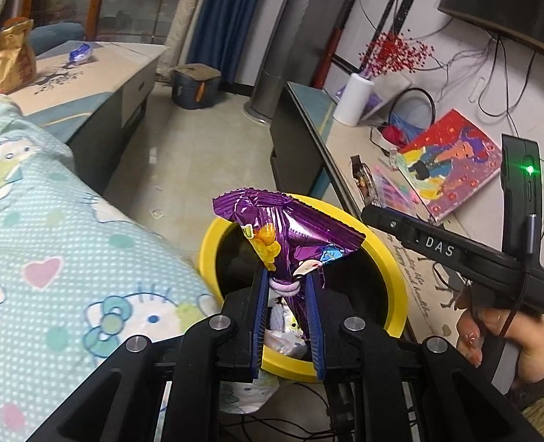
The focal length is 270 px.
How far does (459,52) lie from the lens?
2.093ft

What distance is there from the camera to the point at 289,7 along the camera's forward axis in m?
1.26

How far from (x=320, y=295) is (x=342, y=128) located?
0.92 meters

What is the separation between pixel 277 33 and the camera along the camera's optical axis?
139.3 centimetres

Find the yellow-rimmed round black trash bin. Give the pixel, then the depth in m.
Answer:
[392, 269], 0.353 m

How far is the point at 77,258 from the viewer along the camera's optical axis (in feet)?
0.57

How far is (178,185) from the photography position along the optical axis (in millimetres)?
1093

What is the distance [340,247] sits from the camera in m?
0.11

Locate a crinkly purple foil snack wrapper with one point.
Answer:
(289, 232)

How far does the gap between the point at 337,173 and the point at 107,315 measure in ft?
2.03

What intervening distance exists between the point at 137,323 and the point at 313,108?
984 mm

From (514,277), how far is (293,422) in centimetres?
69.5

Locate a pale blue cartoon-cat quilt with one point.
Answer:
(45, 245)

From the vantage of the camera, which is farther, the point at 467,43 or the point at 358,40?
the point at 358,40

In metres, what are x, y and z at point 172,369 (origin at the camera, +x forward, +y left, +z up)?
(0.065, 0.028, -0.042)

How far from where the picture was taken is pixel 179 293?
192 mm

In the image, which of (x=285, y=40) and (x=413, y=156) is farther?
(x=285, y=40)

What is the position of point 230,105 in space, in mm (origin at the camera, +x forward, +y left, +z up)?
(1784, 304, 808)

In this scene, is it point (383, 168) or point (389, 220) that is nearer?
point (389, 220)

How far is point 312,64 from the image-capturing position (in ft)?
5.14
